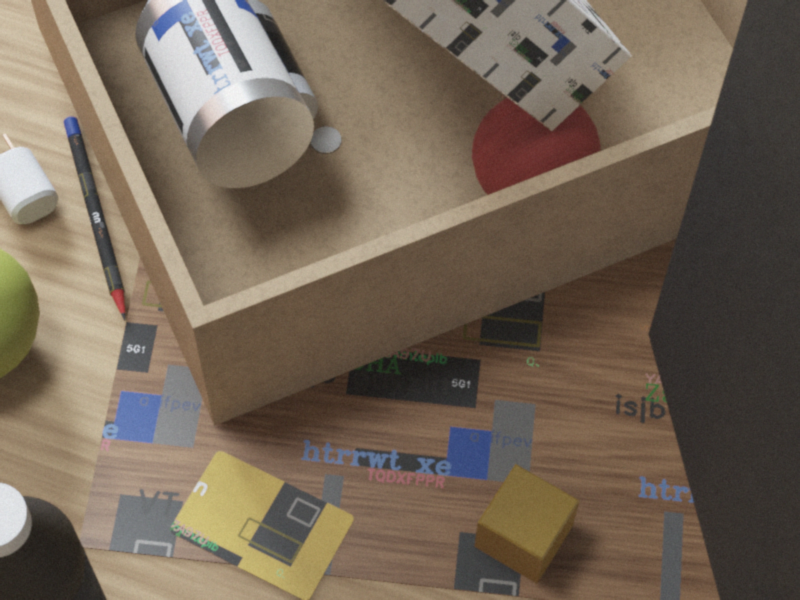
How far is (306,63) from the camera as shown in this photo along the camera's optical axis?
107.5cm

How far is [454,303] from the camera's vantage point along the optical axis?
965mm

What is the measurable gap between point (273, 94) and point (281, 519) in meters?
0.229

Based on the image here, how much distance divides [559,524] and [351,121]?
0.298m

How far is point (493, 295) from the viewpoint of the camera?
3.209 ft

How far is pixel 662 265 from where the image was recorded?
101.3 centimetres

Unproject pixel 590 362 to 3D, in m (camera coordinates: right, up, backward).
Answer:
(0.108, -0.036, -0.983)

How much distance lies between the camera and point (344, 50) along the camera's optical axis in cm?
108.0

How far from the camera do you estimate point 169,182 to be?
3.393ft

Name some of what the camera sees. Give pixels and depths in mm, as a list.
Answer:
- charger (25, 186): 1008 mm
- block (526, 523): 896 mm

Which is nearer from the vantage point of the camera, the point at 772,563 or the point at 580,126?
the point at 772,563

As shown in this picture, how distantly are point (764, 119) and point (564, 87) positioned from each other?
0.344 m

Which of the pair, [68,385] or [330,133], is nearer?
[68,385]

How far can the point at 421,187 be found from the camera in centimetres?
103.4

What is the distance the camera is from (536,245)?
3.109 feet

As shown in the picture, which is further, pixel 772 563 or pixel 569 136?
pixel 569 136

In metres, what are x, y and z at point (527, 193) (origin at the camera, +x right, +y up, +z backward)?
(0.066, 0.055, -0.895)

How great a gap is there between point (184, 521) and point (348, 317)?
143 millimetres
